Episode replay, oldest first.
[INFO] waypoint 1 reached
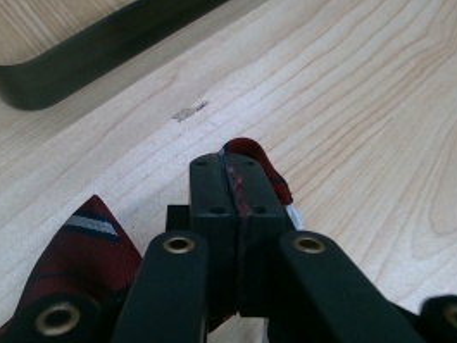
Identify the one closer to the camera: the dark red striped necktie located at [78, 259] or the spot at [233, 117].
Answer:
dark red striped necktie located at [78, 259]
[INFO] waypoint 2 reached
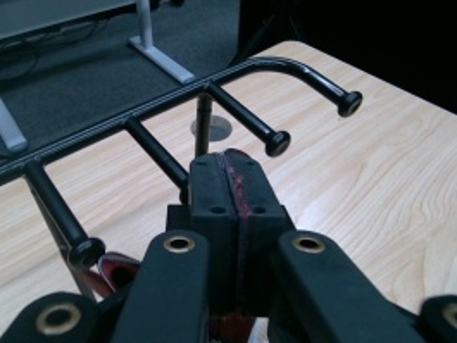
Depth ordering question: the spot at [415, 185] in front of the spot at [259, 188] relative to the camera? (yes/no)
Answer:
no
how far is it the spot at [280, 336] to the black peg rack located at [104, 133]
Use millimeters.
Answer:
110
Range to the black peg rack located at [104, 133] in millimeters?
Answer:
153
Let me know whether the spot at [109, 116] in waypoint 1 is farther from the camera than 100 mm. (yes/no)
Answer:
yes
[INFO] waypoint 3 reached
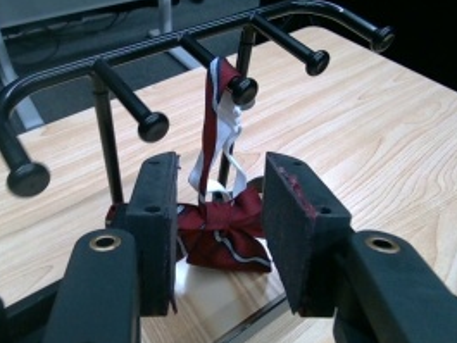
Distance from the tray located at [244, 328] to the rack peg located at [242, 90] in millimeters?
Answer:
165
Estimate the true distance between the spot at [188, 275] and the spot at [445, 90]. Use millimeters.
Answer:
431
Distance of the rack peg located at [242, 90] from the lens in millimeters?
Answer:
155
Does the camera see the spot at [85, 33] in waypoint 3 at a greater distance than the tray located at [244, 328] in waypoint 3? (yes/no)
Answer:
yes
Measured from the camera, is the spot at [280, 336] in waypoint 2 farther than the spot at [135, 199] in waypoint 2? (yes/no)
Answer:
no
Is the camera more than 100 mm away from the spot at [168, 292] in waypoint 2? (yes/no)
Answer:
no
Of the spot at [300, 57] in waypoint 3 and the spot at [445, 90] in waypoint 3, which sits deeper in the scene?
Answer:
spot at [445, 90] in waypoint 3
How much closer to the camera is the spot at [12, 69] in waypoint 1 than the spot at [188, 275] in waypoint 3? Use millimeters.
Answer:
156
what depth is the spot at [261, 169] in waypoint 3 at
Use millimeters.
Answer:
388
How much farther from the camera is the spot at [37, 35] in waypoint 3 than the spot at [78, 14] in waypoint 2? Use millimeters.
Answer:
284
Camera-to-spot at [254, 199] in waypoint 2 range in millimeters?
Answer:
90
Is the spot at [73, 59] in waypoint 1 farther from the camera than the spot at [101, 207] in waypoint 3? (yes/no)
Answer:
no
